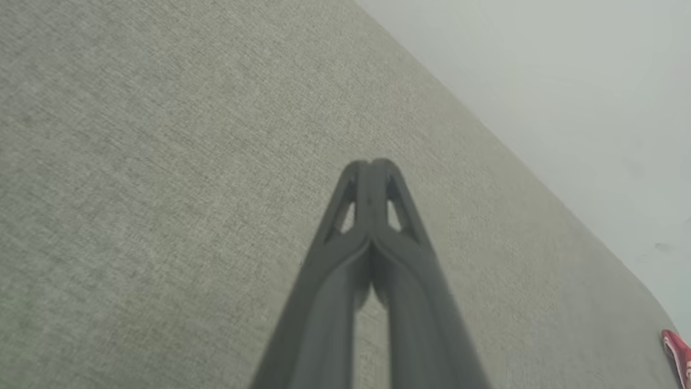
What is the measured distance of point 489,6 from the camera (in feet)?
1.858

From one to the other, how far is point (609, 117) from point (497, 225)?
422 millimetres

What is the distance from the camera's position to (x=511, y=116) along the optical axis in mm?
680

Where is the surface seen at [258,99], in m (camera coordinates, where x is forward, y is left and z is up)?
(0.252, 0.048, 0.054)

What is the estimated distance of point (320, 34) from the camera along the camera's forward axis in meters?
0.330

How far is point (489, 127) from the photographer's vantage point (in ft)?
2.297

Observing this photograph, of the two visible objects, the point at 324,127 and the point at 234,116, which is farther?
the point at 324,127

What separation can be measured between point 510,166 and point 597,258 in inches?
6.52

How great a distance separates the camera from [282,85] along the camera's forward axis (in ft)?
0.890

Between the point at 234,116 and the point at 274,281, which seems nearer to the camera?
the point at 274,281

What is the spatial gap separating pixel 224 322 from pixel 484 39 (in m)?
0.549

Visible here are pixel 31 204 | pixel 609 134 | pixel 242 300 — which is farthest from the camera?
pixel 609 134

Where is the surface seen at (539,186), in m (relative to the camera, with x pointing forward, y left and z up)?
(0.487, -0.219, 0.009)

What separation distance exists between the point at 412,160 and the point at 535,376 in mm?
172

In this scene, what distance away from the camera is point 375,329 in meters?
0.229

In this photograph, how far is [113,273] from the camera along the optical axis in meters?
0.172

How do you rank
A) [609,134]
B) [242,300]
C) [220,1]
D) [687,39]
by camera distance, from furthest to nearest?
1. [609,134]
2. [687,39]
3. [220,1]
4. [242,300]

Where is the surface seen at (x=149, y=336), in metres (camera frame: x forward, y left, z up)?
(0.173, 0.070, -0.051)

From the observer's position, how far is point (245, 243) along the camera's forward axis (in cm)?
21.0

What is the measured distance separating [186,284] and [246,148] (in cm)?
7.5

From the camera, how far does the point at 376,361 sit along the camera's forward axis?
227 mm

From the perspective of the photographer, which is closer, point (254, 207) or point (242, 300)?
point (242, 300)

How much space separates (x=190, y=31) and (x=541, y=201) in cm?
39.0
